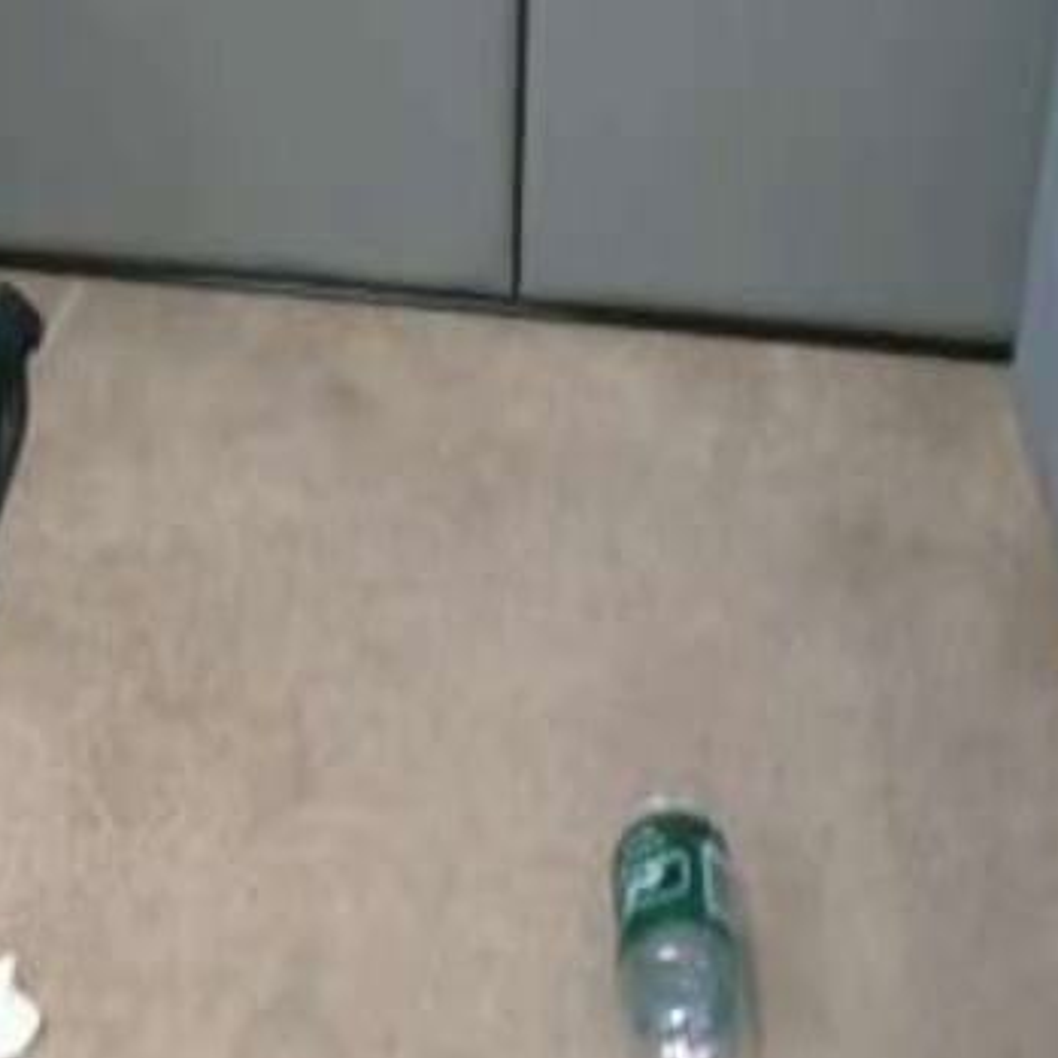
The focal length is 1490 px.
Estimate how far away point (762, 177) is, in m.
1.16
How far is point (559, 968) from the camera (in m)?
0.70
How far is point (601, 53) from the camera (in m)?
1.14
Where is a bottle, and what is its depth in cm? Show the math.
Location: (683, 1011)
Opposite edges: (632, 1032), (752, 1018)
Apparent size = √((752 − 632)² + (1032 − 1018)²) = 121 px
True size ≈ 5.5 cm
Distance from the camera = focal length × true size ÷ apparent size = 1490 × 5.5 ÷ 121 = 67.7 cm
